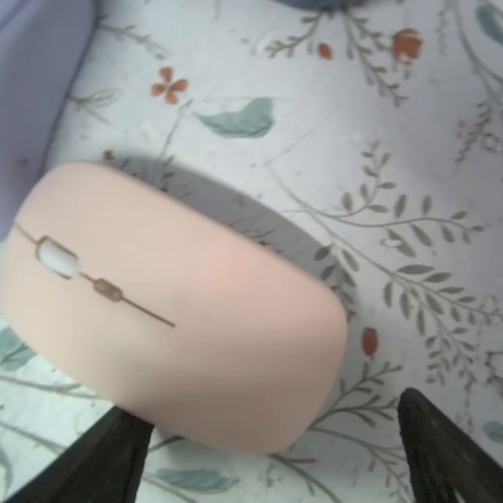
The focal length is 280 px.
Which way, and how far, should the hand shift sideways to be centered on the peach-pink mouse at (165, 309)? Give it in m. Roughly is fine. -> 0.03 m to the left, roughly.
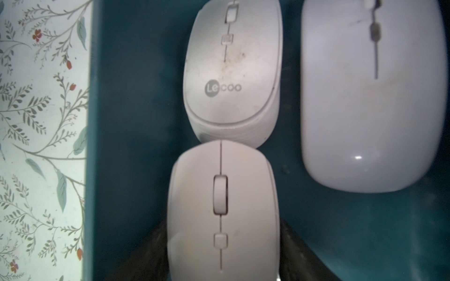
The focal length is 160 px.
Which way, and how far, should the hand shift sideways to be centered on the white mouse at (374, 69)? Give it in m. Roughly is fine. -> 0.06 m to the right, roughly.
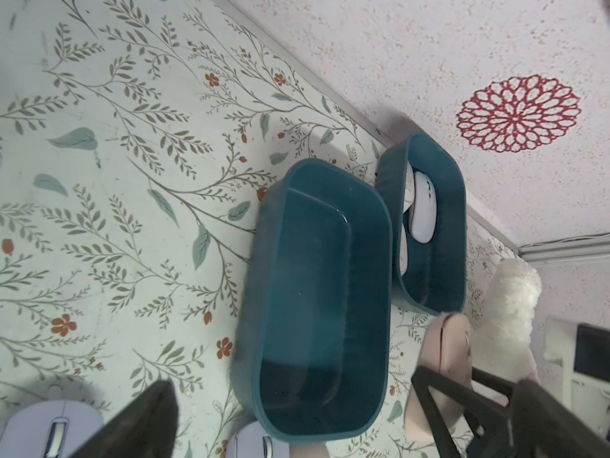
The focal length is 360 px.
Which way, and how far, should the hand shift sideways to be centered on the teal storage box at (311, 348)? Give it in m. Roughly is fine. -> 0.04 m to the left, roughly.
